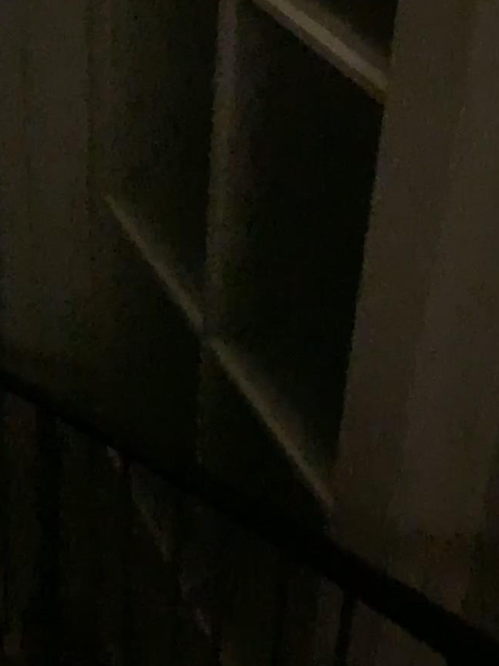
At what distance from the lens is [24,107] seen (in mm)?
3054

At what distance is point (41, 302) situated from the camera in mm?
3474

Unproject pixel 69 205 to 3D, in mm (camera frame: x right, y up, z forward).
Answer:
(-483, 341, 3241)

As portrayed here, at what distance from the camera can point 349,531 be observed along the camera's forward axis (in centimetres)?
192

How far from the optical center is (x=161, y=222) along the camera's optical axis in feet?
10.4

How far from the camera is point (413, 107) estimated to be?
1455 millimetres

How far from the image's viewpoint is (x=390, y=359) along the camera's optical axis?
1614 millimetres

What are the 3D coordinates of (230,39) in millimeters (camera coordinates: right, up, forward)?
(-34, 551, 2254)

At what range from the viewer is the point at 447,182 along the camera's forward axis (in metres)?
1.48

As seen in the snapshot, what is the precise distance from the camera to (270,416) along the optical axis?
244 cm

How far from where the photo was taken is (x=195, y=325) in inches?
108
